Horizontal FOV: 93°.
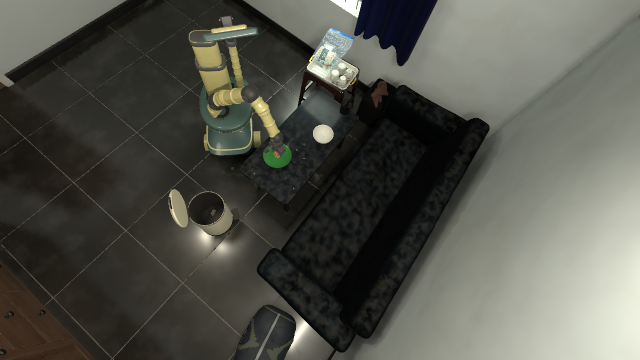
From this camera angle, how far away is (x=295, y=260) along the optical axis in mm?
1960

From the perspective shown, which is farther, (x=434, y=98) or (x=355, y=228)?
(x=434, y=98)

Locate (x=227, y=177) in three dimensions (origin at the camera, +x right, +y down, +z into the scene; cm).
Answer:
(-77.1, -2.1, 253.7)

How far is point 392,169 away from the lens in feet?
7.428

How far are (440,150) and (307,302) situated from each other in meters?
1.343

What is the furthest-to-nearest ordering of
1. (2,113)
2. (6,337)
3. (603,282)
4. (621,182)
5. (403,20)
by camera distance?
(2,113) > (403,20) > (6,337) > (621,182) > (603,282)

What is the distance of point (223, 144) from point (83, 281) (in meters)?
1.372

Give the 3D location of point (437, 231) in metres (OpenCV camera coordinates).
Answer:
(0.737, 0.323, 1.908)

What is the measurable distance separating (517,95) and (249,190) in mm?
2072

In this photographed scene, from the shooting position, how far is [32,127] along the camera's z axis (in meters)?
2.530

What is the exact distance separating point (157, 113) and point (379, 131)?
6.360 ft

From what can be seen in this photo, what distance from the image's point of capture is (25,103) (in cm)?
260.2

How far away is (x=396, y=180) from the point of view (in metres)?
2.234

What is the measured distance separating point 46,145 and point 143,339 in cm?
176.5

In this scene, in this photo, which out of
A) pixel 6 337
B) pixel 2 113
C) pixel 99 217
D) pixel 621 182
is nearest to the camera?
pixel 621 182

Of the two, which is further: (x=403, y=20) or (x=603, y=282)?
(x=403, y=20)

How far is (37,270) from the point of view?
7.046ft

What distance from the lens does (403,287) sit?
1744mm

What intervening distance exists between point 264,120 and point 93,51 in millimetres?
2285

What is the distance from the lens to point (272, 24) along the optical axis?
3126mm

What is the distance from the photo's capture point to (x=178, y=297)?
217.3 centimetres

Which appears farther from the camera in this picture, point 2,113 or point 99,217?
point 2,113

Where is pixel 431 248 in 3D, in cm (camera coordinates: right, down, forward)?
(65.2, 40.0, 177.8)
